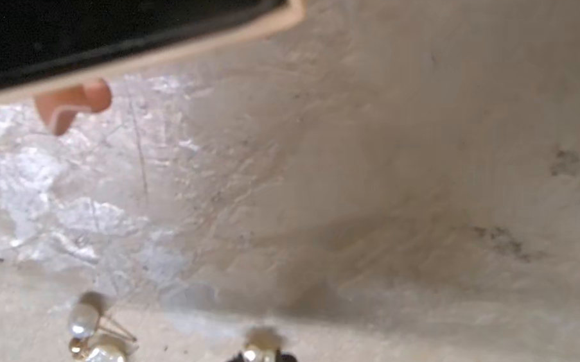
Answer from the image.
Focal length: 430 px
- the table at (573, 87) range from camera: 3.6 in
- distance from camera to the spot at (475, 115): 3.7 in
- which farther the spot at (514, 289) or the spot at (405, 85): the spot at (514, 289)
